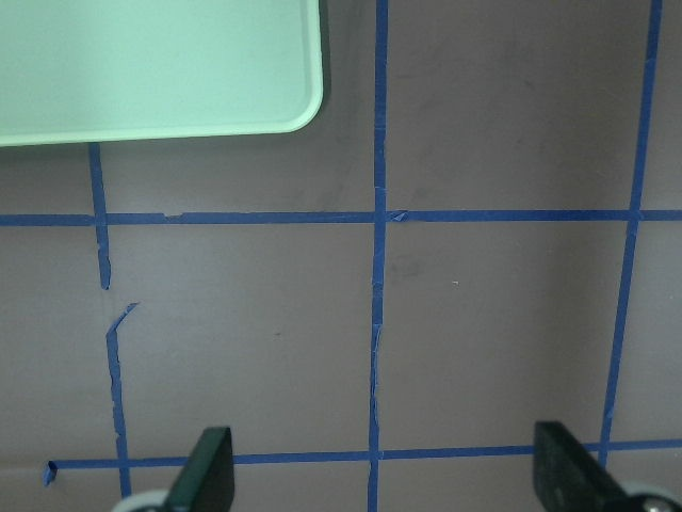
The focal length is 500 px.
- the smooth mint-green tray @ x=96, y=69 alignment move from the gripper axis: Left by 214mm / up by 184mm.
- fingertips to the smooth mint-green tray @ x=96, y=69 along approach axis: 257mm.
